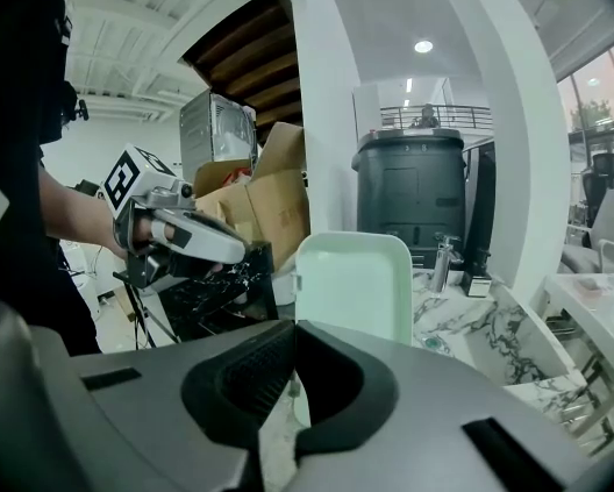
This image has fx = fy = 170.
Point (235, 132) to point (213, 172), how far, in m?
Roughly 0.67 m
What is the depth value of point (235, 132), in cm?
Roughly 128 cm
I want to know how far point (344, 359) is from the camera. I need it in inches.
Roughly 3 in
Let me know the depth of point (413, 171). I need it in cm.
Roughly 70 cm
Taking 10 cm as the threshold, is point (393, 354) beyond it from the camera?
No
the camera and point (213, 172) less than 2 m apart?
Yes
